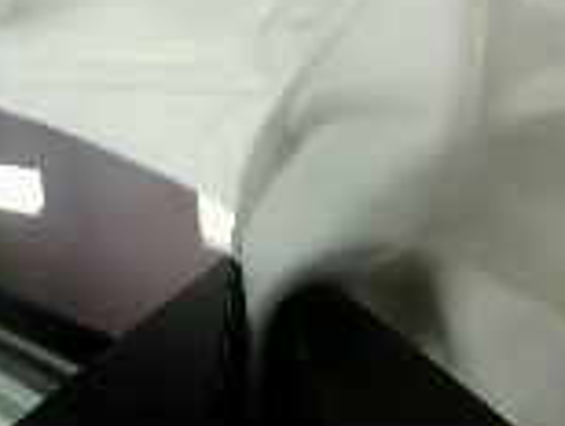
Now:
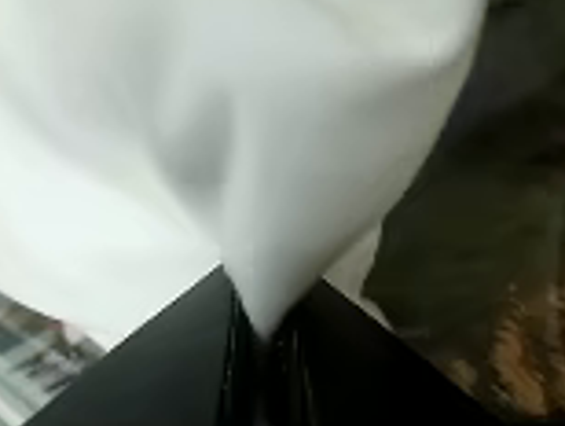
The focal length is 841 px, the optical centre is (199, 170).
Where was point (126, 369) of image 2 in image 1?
on the gripper
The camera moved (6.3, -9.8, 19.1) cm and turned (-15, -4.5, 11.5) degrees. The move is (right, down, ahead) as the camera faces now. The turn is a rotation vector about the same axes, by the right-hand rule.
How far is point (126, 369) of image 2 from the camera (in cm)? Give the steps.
Same point in image 1: it moves with the camera, so can't triangulate
Depth by eye ≈ 11.9 cm
